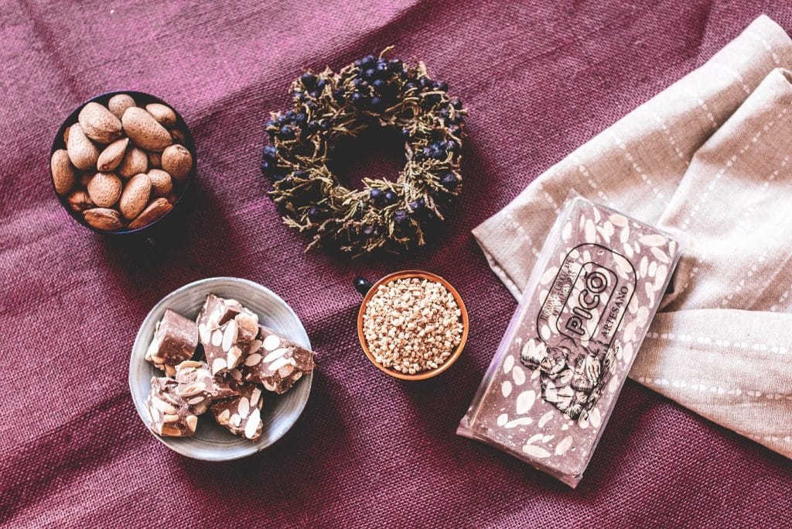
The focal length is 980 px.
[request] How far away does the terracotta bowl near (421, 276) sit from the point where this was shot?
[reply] It's about 62.9 cm away.
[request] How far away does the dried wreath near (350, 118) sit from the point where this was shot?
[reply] It's about 64.6 cm away.
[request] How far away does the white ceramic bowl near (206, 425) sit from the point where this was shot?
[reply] It's about 61.9 cm away.
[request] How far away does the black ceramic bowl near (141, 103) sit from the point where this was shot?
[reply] It's about 63.3 cm away.
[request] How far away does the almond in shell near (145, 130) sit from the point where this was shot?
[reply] It's about 61.4 cm away.
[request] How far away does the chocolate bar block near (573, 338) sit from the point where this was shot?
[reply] It's about 63.0 cm away.
